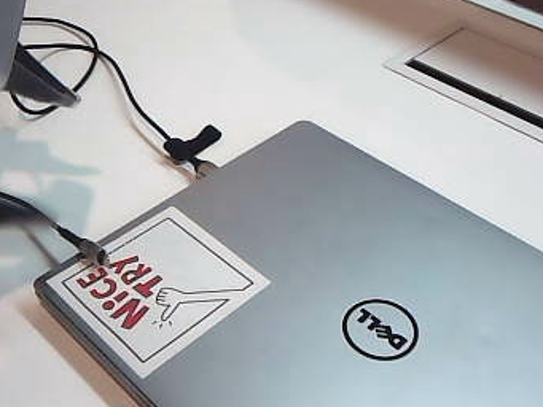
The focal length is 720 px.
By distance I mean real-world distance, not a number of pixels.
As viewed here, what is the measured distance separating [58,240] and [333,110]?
9.48 inches

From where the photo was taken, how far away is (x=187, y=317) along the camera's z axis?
15.51 inches

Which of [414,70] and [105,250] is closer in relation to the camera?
[105,250]

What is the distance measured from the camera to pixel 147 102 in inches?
22.97

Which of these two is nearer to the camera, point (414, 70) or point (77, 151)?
point (77, 151)

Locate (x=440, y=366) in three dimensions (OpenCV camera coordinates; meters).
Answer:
(0.087, 0.084, 0.374)

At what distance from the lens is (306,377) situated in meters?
0.367

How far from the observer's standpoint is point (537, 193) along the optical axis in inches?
19.95

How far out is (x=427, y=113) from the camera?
0.577 meters

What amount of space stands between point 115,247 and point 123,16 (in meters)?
0.334

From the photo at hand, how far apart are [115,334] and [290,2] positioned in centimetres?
44.2

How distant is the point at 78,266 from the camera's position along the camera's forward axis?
42.0 centimetres

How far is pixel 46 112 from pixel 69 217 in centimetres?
12.7

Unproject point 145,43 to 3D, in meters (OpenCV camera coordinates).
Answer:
(-0.114, -0.146, 0.654)

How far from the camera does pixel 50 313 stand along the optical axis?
41.6cm

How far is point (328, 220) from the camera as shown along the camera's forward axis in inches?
17.85

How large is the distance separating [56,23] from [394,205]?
394 millimetres

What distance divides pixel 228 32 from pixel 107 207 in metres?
0.255

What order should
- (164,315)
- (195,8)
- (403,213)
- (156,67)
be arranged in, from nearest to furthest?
(164,315)
(403,213)
(156,67)
(195,8)

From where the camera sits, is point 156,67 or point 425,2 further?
point 425,2

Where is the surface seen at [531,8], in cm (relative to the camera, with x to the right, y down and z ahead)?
(24.1, -18.1, 66.9)

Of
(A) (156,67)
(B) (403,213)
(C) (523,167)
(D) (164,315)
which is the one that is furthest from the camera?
(A) (156,67)

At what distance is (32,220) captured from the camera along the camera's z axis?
1.563 ft
